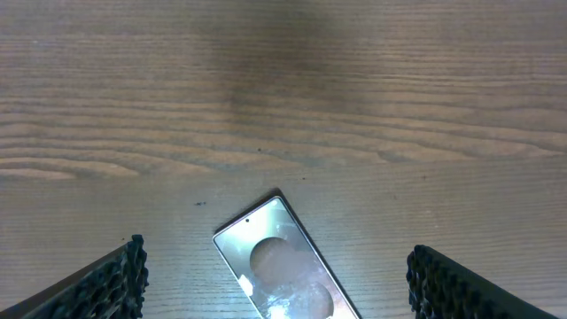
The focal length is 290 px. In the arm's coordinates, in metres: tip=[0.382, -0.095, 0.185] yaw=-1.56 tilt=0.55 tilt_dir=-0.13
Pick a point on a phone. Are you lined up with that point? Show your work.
Phone: at (275, 252)
Spot straight below the gripper: (268, 212)
Error right in the picture: about 0.008 m
Error up in the picture: about -0.038 m
Picture right, in the arm's axes = (cos(yaw), sin(yaw)) = (cos(-1.56), sin(-1.56)) = (0.011, -1.000)
Picture up, in the arm's axes = (-sin(yaw), cos(yaw)) = (1.000, 0.011)
Move = error right * picture right + error up * picture up = 0.008 * (0.011, -1.000) + (-0.038) * (1.000, 0.011) = (-0.038, -0.008) m
Goal = tip + move = (0.382, -0.095) + (-0.038, -0.008) = (0.344, -0.103) m
Length of the move = sqrt((-0.038)^2 + (-0.008)^2) = 0.039 m
Lined up (within 0.02 m)? 0.039 >= 0.02, so no
